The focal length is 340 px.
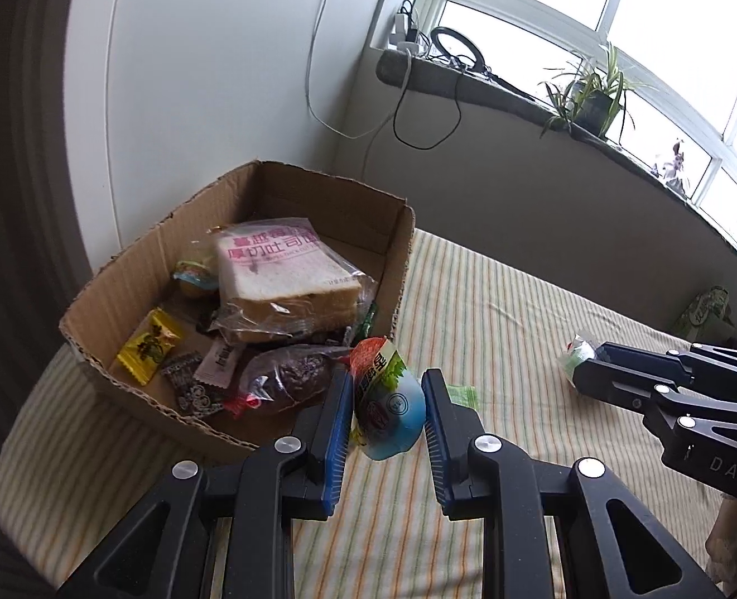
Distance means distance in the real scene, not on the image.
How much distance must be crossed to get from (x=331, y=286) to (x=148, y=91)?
208 mm

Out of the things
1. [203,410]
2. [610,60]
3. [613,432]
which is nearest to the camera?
[203,410]

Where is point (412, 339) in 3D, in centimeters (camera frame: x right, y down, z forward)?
(3.5, 3.2, 27.4)

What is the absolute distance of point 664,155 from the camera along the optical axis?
67.6 centimetres

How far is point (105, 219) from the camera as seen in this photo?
19.3 cm

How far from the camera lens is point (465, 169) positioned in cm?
69.6

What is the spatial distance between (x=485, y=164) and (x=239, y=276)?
654 millimetres

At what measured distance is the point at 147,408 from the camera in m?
0.123

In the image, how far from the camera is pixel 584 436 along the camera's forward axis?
0.234m

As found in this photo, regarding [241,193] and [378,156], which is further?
[378,156]

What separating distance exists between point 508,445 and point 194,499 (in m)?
0.075

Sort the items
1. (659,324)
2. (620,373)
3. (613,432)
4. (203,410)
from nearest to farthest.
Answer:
1. (620,373)
2. (203,410)
3. (613,432)
4. (659,324)

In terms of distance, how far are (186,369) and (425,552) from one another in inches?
6.79

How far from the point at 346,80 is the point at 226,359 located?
0.629 meters

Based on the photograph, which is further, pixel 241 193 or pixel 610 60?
pixel 610 60

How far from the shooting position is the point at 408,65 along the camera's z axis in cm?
59.0

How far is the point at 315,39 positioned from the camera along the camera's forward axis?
0.393 meters

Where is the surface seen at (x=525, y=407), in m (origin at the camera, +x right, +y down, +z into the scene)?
(0.126, 0.088, 0.247)

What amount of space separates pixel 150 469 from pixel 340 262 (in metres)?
0.170

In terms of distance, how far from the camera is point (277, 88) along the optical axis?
1.227 ft

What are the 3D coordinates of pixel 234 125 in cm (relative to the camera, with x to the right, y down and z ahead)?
(-15.2, -19.1, 32.6)

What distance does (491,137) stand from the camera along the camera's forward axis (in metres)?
0.642

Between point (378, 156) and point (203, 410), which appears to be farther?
point (378, 156)
